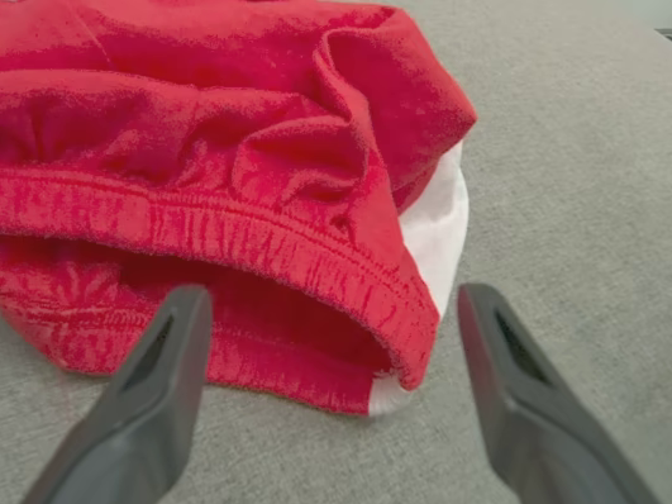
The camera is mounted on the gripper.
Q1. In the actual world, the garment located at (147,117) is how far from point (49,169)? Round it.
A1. I'd say 1 inch.

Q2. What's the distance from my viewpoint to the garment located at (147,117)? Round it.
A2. The camera is 6 inches from the garment located at (147,117).

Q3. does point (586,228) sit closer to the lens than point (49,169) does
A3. no

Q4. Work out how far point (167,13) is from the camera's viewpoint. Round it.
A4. It's about 7 inches away.

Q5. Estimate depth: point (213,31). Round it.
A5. About 7 inches.

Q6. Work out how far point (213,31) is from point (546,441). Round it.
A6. 5 inches or so.

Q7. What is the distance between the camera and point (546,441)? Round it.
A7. About 3 inches from the camera.

